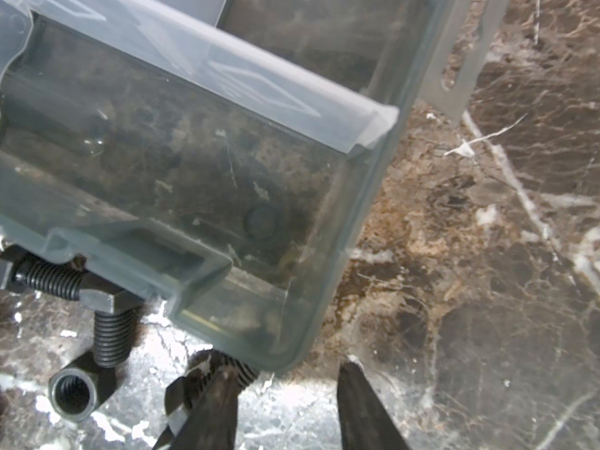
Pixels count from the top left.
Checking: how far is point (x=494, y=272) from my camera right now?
5.0 in.

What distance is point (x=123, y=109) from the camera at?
4.9 in.

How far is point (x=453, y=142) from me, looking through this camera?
4.9 in.

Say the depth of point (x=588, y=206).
4.9 in.

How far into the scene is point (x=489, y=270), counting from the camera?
5.0 in.

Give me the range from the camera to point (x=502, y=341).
5.0 in.

